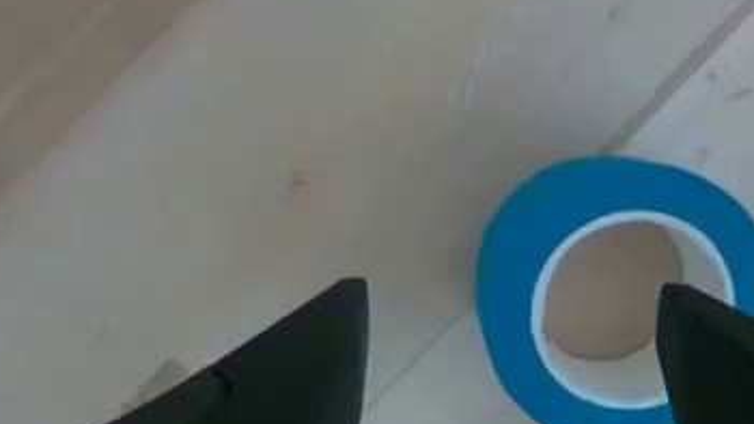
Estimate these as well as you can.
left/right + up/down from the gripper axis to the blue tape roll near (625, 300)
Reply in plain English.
The gripper should go 1.2 inches to the right and 1.0 inches down.
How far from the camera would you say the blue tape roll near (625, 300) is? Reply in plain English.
Somewhere near 6.5 inches.
